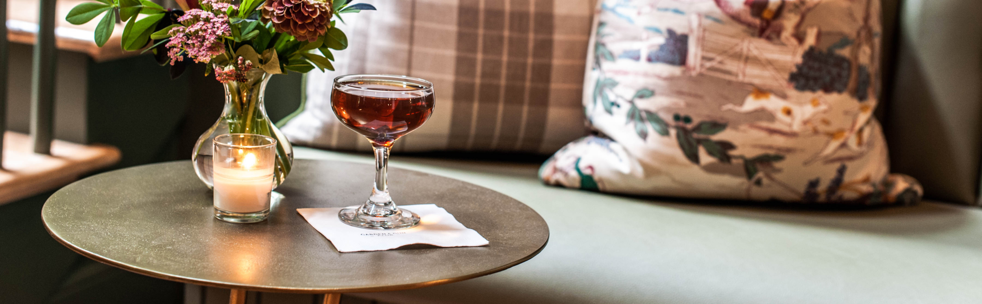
Could you tell me how long the glass votive candle holder at pixel (x=243, y=176) is in the real world in millimetres? A rough figure will do.
Answer:
77
What's the coupe glass at pixel (x=382, y=130)'s width in millimetres? A rough figure will do.
Answer:
78
What's the actual width across the clear glass vase at pixel (x=243, y=123) in millimetres? A rough figure will do.
Answer:
77
how wide the glass votive candle holder at pixel (x=243, y=176) is in millimetres? A rough figure will do.
Answer:
52
